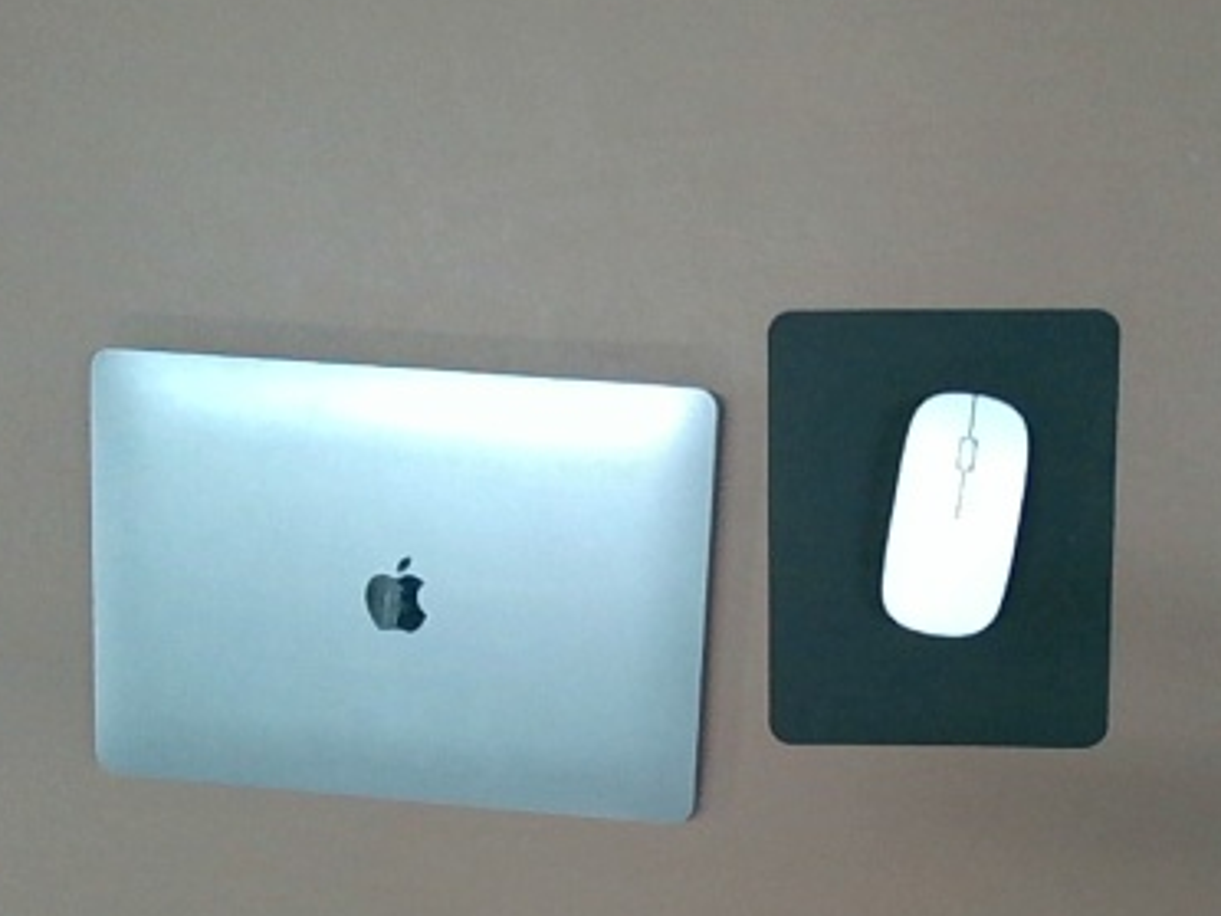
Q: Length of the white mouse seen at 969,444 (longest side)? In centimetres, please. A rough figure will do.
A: 11 cm
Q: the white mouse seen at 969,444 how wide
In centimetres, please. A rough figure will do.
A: 6 cm
